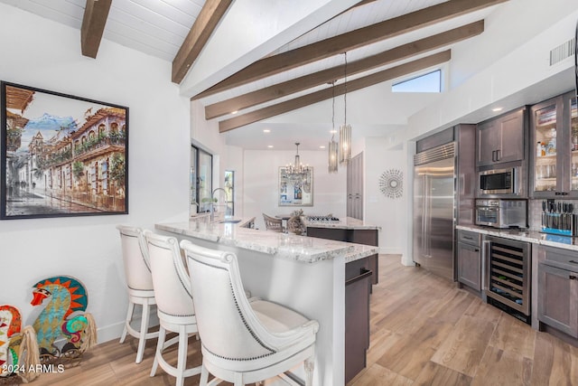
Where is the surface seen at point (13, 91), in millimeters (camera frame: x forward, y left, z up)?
(1974, 1967, 721)

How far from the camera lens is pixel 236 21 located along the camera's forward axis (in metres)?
2.03

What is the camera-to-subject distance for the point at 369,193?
6359mm

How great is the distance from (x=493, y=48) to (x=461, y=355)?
374 centimetres

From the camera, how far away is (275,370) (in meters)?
1.28

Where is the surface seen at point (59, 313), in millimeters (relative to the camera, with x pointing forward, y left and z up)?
(2146, 1782, -931)

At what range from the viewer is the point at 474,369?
2107 mm

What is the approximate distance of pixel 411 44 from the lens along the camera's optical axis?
12.6ft

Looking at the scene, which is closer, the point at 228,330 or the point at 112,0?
the point at 228,330

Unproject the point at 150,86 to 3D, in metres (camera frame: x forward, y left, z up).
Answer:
(2.65, 1.33, 1.02)

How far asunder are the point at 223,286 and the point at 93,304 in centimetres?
198

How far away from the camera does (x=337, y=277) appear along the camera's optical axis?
1.50 meters

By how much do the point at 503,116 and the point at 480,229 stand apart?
145 cm

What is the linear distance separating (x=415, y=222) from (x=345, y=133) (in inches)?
107

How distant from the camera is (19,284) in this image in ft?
6.71

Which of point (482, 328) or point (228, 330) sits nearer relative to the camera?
point (228, 330)

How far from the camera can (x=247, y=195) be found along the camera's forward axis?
8234 millimetres

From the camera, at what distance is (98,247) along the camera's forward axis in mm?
2406

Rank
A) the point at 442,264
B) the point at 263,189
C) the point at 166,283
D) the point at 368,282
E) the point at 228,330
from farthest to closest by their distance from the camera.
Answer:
the point at 263,189 > the point at 442,264 > the point at 368,282 > the point at 166,283 > the point at 228,330

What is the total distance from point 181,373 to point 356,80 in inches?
180

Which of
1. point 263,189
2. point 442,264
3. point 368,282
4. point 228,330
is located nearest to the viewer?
point 228,330

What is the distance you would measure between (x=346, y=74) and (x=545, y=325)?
3.60 meters

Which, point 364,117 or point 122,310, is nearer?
point 122,310
